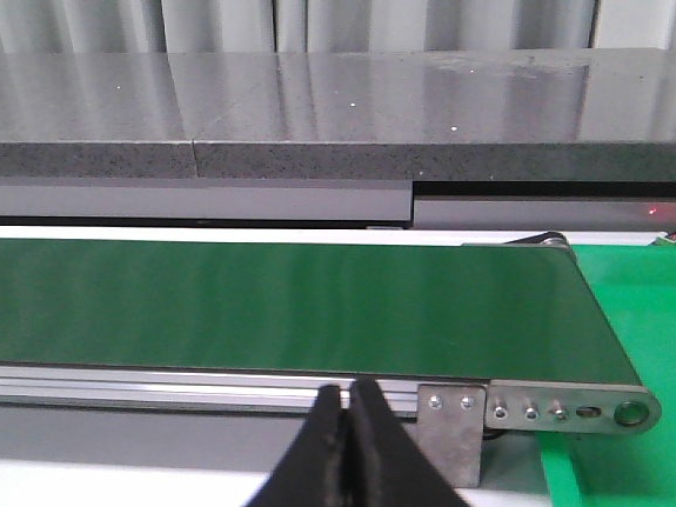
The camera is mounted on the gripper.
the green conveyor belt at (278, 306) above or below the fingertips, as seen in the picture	above
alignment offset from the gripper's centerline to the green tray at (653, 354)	20.8 centimetres right, then 12.1 centimetres down
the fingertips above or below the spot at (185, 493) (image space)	above
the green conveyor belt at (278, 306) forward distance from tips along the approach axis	21.8 centimetres
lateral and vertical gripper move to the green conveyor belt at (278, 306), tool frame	4.2 centimetres left, then 7.1 centimetres down
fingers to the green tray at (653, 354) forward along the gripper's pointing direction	24.7 centimetres
